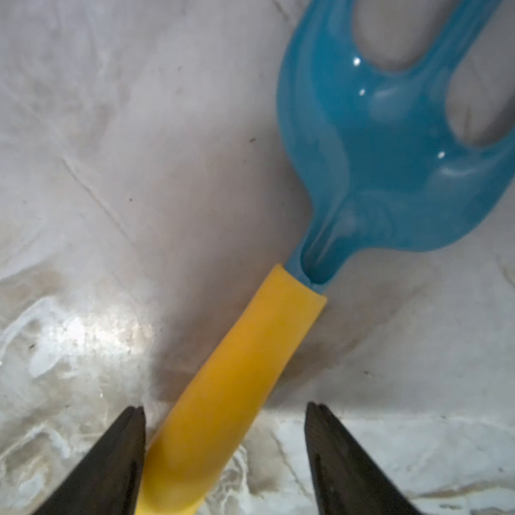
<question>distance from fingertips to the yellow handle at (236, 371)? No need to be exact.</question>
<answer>Estimated at 2 cm.</answer>
